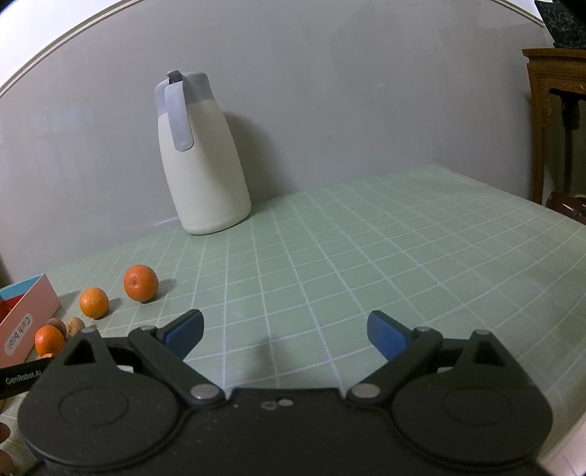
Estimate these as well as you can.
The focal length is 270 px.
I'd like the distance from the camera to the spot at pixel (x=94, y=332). about 78 mm
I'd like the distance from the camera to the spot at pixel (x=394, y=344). about 100 mm
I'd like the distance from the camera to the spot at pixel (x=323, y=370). about 162 mm
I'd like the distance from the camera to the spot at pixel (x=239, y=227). about 427 mm
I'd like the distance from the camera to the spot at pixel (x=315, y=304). about 224 mm
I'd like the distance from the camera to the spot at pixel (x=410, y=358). about 70 mm
